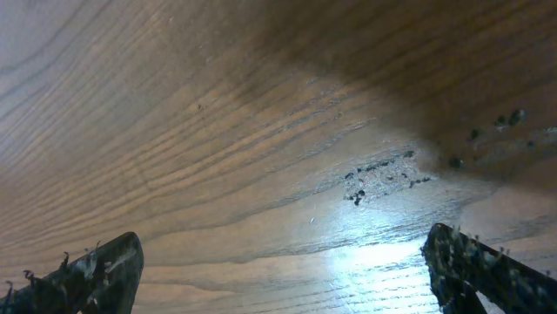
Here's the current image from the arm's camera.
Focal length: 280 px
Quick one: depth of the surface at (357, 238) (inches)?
5.5 inches.

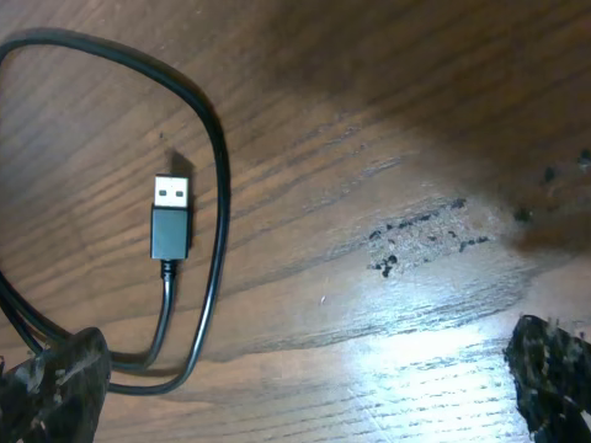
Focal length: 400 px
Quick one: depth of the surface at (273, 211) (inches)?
5.7 inches.

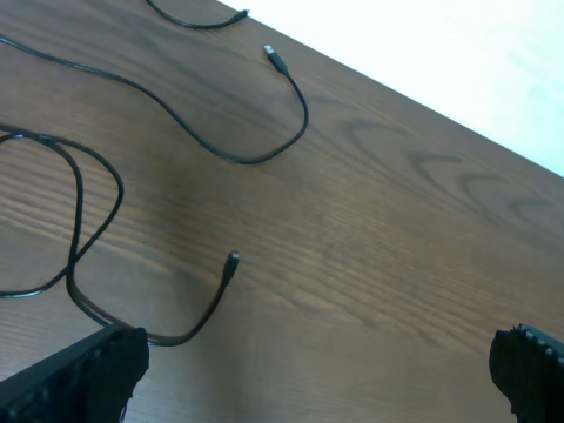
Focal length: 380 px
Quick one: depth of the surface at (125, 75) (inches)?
17.4 inches.

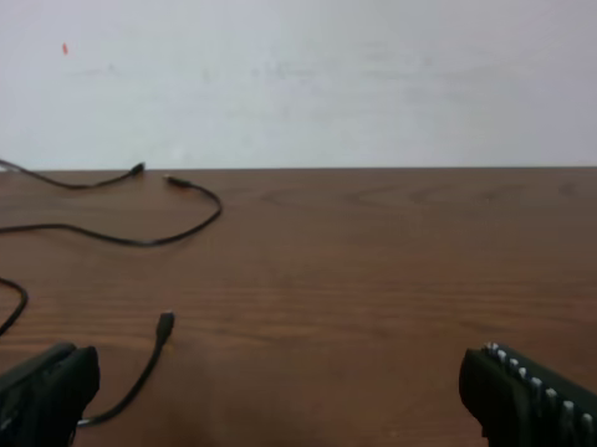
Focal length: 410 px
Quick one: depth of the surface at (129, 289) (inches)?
14.4 inches.

